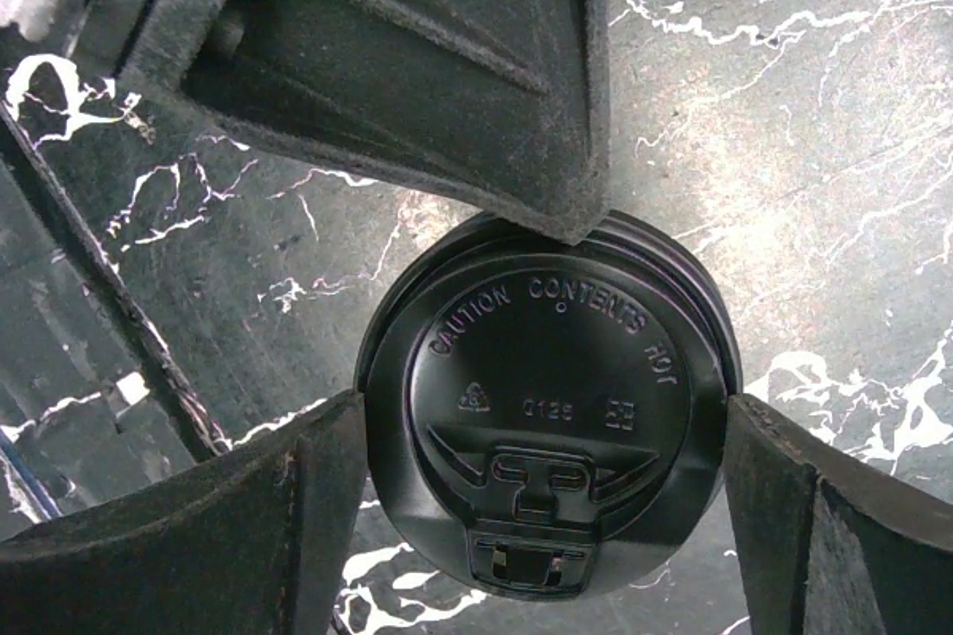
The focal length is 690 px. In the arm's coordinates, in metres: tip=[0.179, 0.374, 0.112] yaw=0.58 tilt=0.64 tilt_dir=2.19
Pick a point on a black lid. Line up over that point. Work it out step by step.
Black lid: pixel (548, 360)
Where the gripper would land: (544, 405)
Error right in the picture ≈ 0.001 m
Error up in the picture ≈ 0.012 m
Picture right, in the arm's axes = (cos(yaw), sin(yaw)) = (cos(0.58), sin(0.58)) = (0.836, 0.548)
Picture up, in the arm's axes = (-sin(yaw), cos(yaw)) = (-0.548, 0.836)
Move = error right * picture right + error up * picture up = 0.001 * (0.836, 0.548) + 0.012 * (-0.548, 0.836) = (-0.006, 0.011) m
Goal = tip + move = (0.179, 0.374) + (-0.006, 0.011) = (0.173, 0.385) m
Distance to move = sqrt((-0.006)^2 + 0.011^2) = 0.013 m
Already lined up (within 0.02 m)? 0.013 < 0.02, so yes
